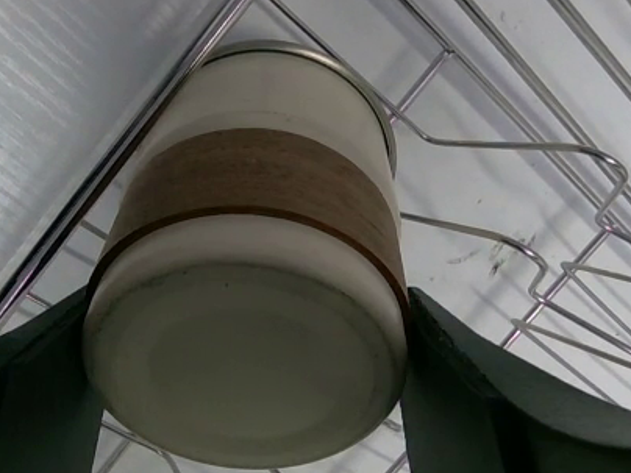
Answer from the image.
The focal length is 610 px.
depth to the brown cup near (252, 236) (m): 0.11
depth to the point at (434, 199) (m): 0.25
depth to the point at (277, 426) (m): 0.13
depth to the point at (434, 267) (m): 0.27
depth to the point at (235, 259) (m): 0.10
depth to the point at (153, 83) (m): 0.20
